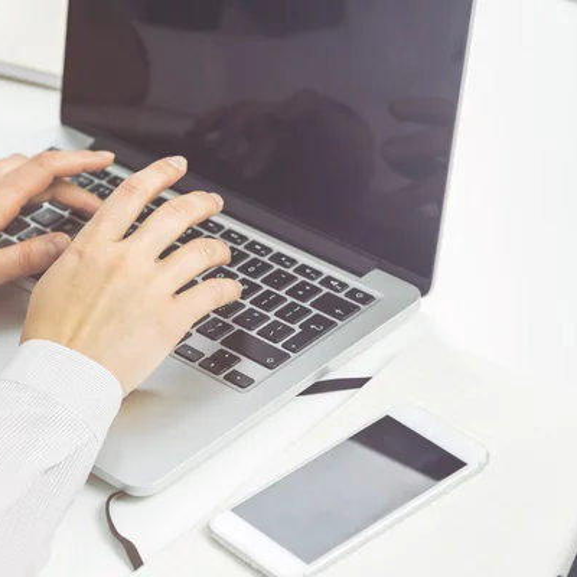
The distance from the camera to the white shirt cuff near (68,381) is 1.043 m.
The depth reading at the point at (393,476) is 1.013 m.
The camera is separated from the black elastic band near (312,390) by 1.110 m.
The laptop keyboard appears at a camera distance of 1.130 m.
